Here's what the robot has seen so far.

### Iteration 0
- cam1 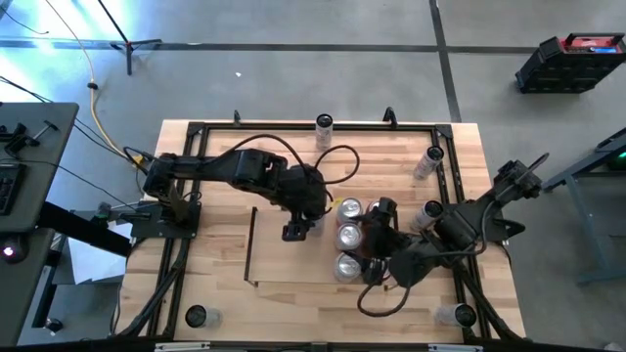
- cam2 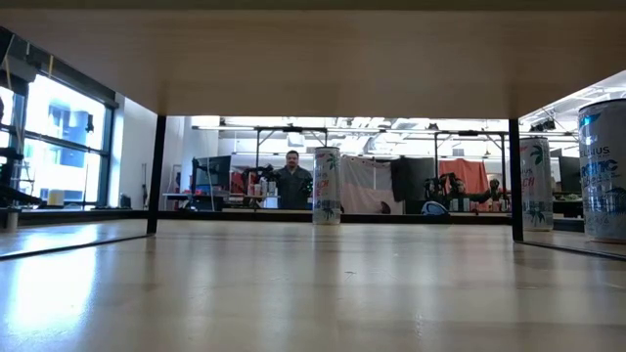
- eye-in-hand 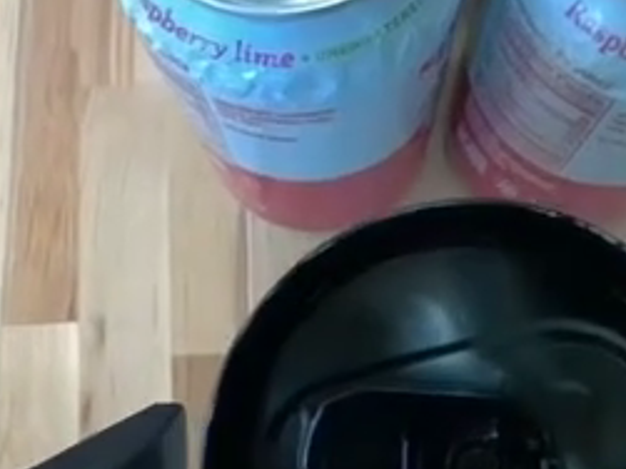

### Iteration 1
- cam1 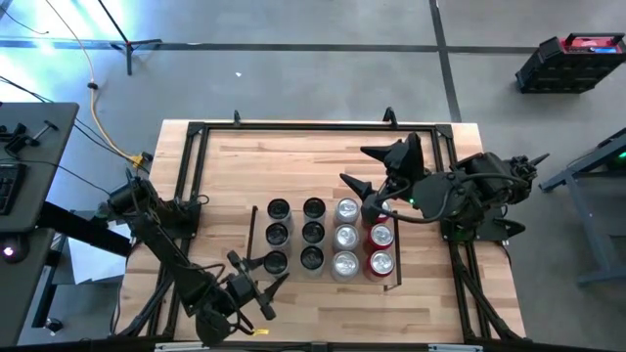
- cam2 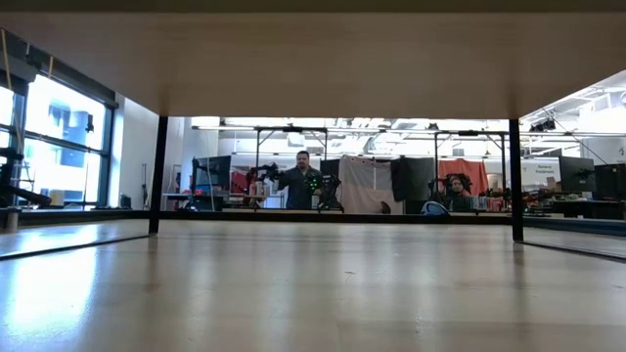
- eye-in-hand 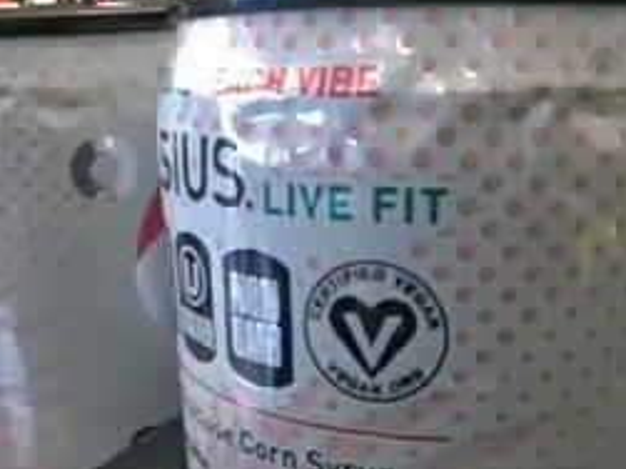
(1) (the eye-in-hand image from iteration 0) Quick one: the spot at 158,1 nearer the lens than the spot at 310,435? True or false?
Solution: false
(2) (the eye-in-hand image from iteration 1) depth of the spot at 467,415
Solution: approx. 6.3 cm
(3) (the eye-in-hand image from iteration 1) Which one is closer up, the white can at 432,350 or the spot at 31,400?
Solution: the white can at 432,350
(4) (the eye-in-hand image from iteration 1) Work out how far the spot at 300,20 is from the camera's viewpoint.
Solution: approx. 6.3 cm
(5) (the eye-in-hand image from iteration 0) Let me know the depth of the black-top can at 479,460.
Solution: approx. 7.7 cm
